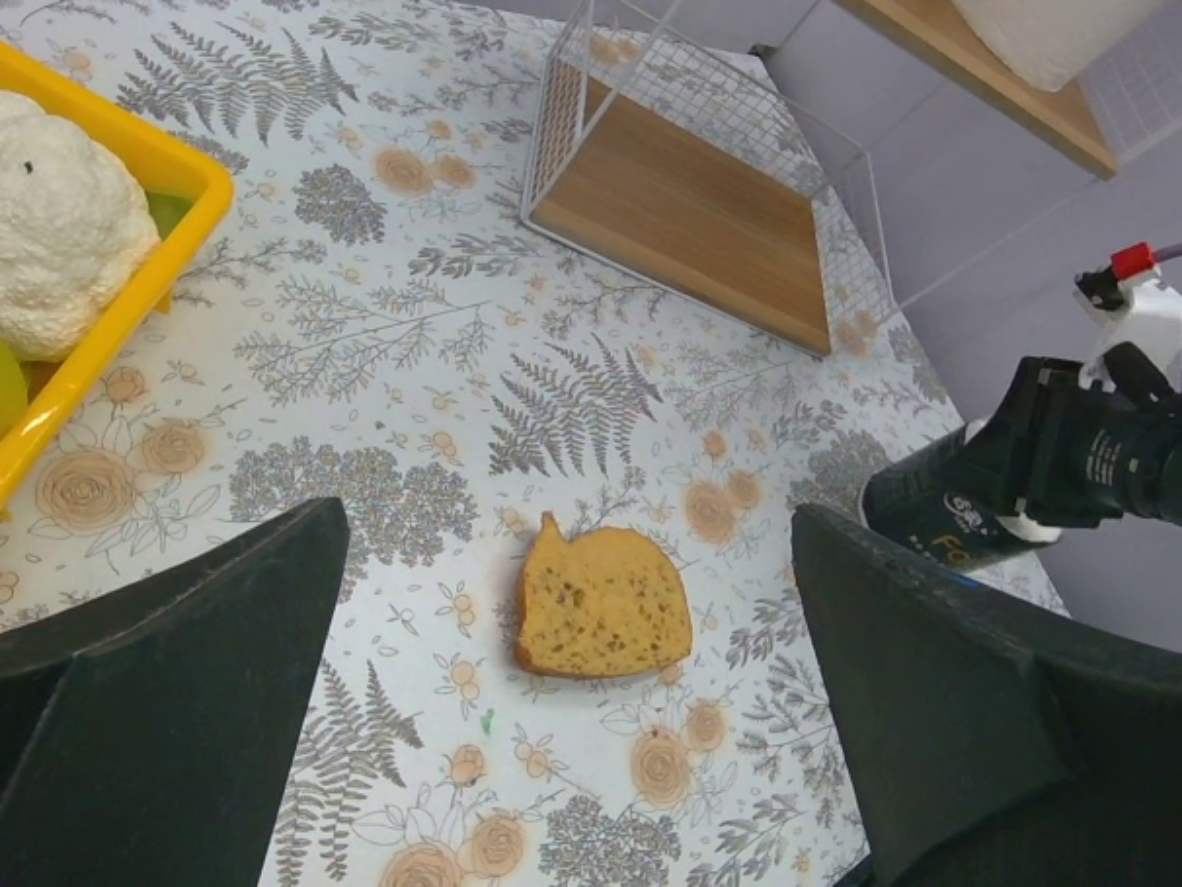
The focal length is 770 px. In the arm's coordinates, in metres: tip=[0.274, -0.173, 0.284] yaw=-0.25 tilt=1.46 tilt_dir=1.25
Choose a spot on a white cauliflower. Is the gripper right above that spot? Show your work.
White cauliflower: pixel (57, 223)
Going straight down, the gripper lands at: (276, 732)
Offset right in the picture ≈ -0.139 m
Offset up in the picture ≈ 0.165 m
Picture right, in the arm's axes = (cos(yaw), sin(yaw)) = (cos(-0.25), sin(-0.25)) = (0.969, -0.247)
Picture up, in the arm's axes = (-sin(yaw), cos(yaw)) = (0.247, 0.969)
Move = offset right * picture right + offset up * picture up = -0.139 * (0.969, -0.247) + 0.165 * (0.247, 0.969) = (-0.094, 0.194) m
New position = tip + move = (0.274, -0.173) + (-0.094, 0.194) = (0.180, 0.021) m
Distance to move = sqrt((-0.094)^2 + 0.194^2) = 0.216 m
Lined up (within 0.02 m)? 0.216 >= 0.02, so no
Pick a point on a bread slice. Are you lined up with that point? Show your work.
Bread slice: pixel (603, 609)
Going straight down, the gripper lands at: (276, 732)
Offset right in the picture ≈ 0.155 m
Offset up in the picture ≈ 0.076 m
Picture right, in the arm's axes = (cos(yaw), sin(yaw)) = (cos(-0.25), sin(-0.25)) = (0.969, -0.247)
Picture up, in the arm's axes = (-sin(yaw), cos(yaw)) = (0.247, 0.969)
Move = offset right * picture right + offset up * picture up = 0.155 * (0.969, -0.247) + 0.076 * (0.247, 0.969) = (0.169, 0.035) m
New position = tip + move = (0.274, -0.173) + (0.169, 0.035) = (0.443, -0.138) m
Distance to move = sqrt(0.169^2 + 0.035^2) = 0.173 m
Lined up (within 0.02 m)? 0.173 >= 0.02, so no
